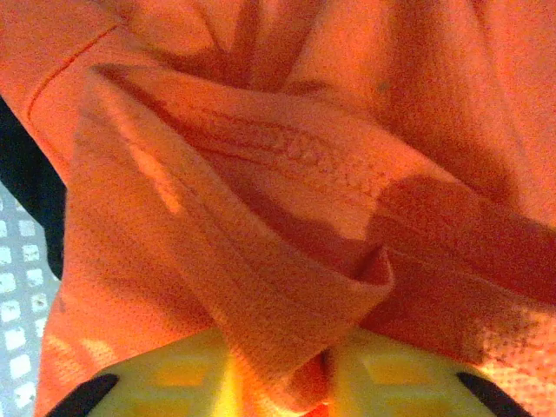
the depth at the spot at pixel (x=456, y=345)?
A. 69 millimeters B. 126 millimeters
A
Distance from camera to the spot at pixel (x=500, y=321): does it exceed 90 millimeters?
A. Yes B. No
B
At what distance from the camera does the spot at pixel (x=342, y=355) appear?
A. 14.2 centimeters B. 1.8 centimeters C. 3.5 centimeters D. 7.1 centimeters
D
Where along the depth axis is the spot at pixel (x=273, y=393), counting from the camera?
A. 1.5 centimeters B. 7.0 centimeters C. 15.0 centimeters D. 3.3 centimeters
B
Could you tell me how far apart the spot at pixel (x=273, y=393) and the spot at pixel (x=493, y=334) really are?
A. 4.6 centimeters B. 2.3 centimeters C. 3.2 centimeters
A
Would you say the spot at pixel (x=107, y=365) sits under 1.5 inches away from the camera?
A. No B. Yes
A
